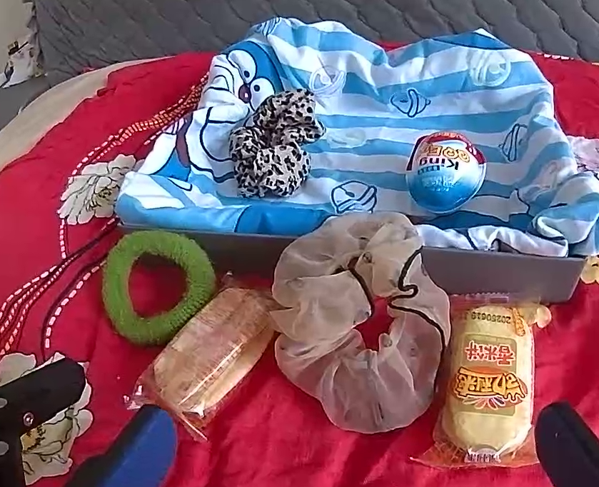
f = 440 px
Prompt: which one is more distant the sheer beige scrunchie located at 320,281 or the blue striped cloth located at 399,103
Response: the blue striped cloth

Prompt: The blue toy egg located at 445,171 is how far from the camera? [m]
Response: around 0.261 m

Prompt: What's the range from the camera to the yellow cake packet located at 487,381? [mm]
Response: around 174 mm

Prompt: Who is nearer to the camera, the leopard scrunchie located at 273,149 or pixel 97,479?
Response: pixel 97,479

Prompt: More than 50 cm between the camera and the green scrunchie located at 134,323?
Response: no

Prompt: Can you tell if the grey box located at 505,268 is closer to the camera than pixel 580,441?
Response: no

